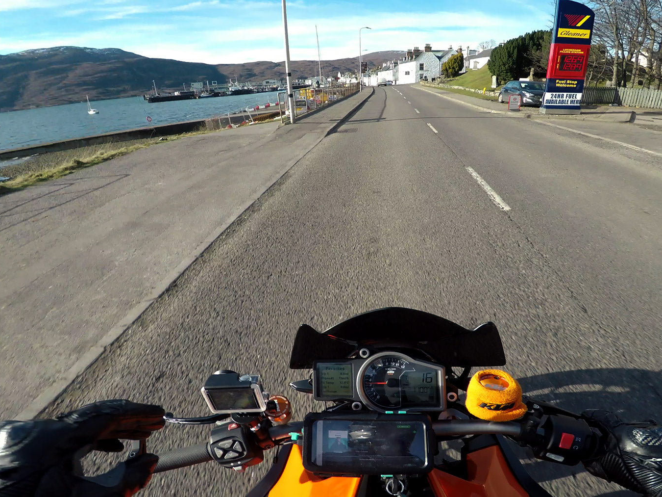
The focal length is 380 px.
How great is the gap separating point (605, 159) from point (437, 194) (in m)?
5.38

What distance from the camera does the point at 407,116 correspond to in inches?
827

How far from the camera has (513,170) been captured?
8.15 metres

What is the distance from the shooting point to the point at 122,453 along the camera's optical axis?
2348 millimetres

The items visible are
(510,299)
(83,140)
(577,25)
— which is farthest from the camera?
(83,140)

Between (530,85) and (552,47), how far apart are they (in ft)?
22.3

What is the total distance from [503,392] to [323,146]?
40.1ft

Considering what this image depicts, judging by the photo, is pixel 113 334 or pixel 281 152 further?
pixel 281 152

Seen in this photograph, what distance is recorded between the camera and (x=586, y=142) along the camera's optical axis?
11415 millimetres

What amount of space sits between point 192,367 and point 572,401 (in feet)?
8.64

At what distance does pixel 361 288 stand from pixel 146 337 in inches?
78.6

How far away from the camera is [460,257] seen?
433 cm

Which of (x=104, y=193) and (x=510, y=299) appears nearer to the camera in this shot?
(x=510, y=299)

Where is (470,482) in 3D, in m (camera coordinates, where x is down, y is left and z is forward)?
(0.88, -0.53, 1.41)

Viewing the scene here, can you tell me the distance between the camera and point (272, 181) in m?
8.48

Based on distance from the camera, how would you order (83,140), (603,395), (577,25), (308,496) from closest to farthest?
1. (308,496)
2. (603,395)
3. (577,25)
4. (83,140)

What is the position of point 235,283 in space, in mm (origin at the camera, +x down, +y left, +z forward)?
(376, 1023, 4139)

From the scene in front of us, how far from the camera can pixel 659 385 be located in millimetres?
2397

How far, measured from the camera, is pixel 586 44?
57.5 ft

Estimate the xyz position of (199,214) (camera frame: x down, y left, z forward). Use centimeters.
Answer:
(-59, 224, 661)

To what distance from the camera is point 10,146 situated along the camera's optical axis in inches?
1767

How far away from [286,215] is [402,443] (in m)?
5.17

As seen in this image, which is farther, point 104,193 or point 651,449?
point 104,193
